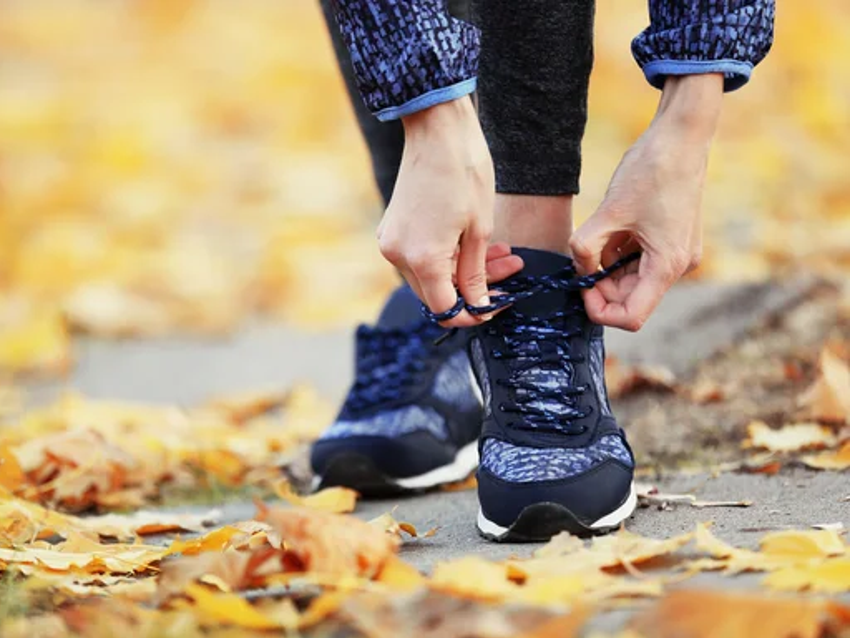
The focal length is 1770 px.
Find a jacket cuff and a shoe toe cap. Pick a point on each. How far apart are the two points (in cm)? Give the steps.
Jacket cuff: at (694, 67), depth ≈ 106.4 cm
Shoe toe cap: at (558, 492), depth ≈ 108.0 cm
Offset in the image plane ≈ 27.0 cm
Depth offset = 108.0 - 106.4 = 1.6 cm
Straight-line distance = √(offset in the image plane² + depth offset²) = √(27.0² + 1.6²) = 27.0 cm
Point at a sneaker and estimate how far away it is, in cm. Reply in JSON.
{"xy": [547, 412], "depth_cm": 112.9}
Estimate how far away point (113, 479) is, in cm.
135.6
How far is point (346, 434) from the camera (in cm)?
130.1
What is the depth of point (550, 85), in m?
1.153
